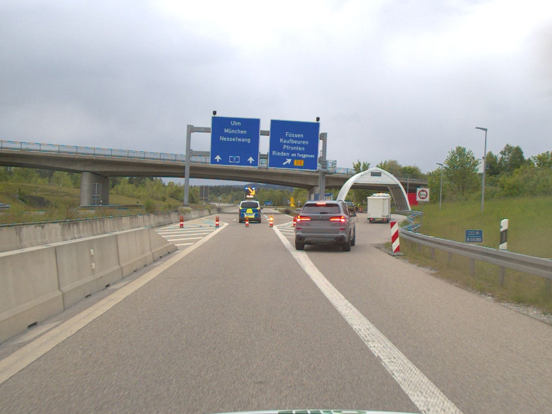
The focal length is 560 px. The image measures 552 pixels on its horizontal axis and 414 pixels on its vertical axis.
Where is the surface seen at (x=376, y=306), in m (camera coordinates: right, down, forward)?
(1.56, 1.48, 8.63)

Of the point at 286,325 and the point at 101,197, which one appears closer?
the point at 286,325

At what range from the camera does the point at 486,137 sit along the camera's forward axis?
38764 mm

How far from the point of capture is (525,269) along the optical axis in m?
9.79

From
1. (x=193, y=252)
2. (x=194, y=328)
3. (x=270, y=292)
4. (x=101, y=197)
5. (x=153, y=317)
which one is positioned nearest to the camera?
(x=194, y=328)

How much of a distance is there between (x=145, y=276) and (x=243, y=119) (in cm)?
4889

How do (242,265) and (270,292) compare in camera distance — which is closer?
(270,292)

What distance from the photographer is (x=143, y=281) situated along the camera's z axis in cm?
1140

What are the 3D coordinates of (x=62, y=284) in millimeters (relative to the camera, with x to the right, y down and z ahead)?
(-3092, 1071, 8187)

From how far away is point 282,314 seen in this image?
8018 mm

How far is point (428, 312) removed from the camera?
321 inches

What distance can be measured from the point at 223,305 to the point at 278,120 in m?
52.5

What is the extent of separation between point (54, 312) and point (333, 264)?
8852 mm

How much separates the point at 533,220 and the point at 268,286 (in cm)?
2070

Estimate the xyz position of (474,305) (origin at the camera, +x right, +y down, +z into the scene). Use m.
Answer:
(3.18, 1.50, 8.85)

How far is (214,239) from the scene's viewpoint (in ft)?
84.3

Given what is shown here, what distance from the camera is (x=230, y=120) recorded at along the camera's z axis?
5986cm

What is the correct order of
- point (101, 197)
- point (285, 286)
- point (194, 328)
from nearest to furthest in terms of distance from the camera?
point (194, 328) → point (285, 286) → point (101, 197)

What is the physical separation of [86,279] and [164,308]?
1.72 meters

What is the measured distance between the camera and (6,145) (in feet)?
264

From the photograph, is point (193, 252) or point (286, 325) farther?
point (193, 252)

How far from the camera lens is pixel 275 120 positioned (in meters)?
60.0

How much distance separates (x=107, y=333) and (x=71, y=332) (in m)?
0.43
